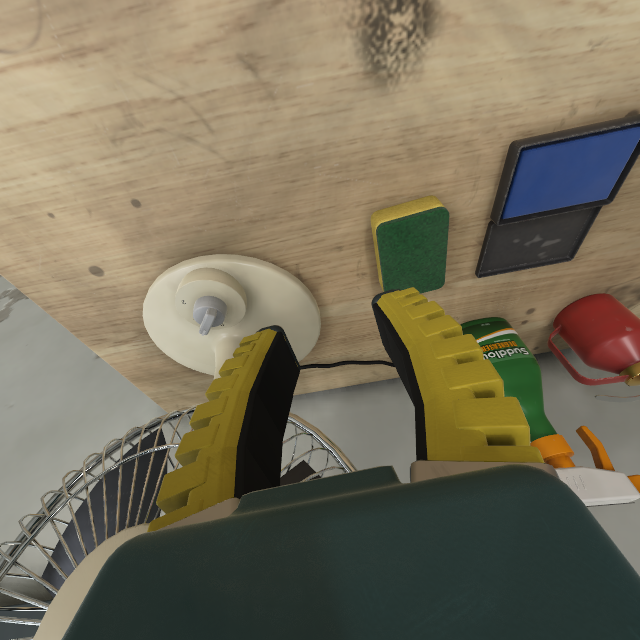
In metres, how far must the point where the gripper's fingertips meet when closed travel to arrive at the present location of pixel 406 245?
0.175

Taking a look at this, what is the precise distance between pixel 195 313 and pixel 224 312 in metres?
0.027

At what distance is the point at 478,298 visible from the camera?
0.383m

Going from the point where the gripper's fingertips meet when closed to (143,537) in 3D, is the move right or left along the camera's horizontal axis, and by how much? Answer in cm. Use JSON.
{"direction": "left", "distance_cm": 3.9}

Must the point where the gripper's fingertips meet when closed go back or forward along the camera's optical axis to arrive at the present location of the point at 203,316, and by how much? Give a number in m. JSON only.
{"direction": "forward", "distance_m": 0.150}

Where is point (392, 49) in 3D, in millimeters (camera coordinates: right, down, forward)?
(49, -184, 200)

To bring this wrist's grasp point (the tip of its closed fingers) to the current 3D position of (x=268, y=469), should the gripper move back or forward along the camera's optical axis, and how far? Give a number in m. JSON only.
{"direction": "back", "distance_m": 0.048}

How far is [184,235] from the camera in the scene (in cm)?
28.3

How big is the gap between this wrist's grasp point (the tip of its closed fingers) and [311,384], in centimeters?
36.9

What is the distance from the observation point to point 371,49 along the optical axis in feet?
0.652

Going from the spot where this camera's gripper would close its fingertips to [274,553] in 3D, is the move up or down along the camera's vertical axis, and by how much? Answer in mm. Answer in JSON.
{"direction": "down", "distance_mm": 24}

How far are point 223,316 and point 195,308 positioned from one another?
27mm

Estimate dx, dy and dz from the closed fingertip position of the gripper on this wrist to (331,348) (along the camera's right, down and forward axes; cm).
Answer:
(1.0, 3.2, 29.0)

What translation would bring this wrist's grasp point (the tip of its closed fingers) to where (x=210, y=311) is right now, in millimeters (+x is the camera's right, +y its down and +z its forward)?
(-110, -18, 138)

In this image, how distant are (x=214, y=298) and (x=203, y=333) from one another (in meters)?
0.036

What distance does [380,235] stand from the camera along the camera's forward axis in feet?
0.873

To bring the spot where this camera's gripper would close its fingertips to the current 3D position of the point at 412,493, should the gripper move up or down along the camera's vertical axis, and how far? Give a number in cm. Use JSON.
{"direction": "down", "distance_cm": 1.6}

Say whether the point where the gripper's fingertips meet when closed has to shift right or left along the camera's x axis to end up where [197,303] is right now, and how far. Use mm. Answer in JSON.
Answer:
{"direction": "left", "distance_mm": 126}

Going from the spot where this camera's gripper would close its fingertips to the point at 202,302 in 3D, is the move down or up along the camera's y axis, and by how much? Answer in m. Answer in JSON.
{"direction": "up", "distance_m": 0.026}

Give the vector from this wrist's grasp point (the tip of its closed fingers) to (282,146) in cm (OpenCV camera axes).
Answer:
(-3.7, -14.9, 9.6)
